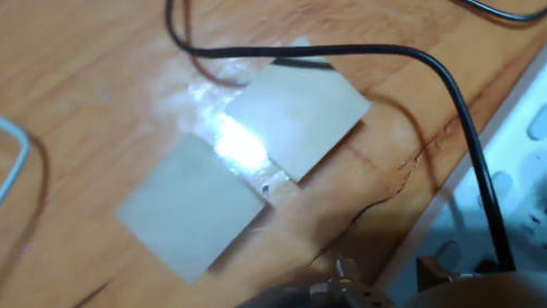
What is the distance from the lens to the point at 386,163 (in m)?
0.274

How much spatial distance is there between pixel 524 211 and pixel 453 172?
0.134 feet

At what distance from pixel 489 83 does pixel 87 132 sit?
225 millimetres

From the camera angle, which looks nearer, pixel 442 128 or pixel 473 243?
pixel 473 243

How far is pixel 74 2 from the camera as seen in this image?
0.929ft

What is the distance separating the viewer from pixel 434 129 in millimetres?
274

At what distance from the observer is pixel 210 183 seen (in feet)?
0.737

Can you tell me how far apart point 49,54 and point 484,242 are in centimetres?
25.0

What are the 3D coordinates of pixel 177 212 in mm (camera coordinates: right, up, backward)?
(-43, -26, -224)

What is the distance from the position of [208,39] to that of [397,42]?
10.6 cm

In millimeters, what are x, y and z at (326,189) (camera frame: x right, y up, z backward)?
(30, -20, -274)

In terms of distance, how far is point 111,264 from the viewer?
0.275 m

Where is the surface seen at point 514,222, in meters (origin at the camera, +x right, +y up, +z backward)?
(0.119, -0.034, -0.240)

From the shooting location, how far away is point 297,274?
27.2cm

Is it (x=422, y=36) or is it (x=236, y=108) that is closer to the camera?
(x=236, y=108)

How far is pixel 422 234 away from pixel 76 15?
0.220 meters

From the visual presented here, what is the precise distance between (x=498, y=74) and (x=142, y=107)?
0.200m

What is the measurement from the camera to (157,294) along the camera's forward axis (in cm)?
27.3

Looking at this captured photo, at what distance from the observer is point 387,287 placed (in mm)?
243

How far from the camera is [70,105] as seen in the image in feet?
0.919

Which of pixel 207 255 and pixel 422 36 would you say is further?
pixel 422 36
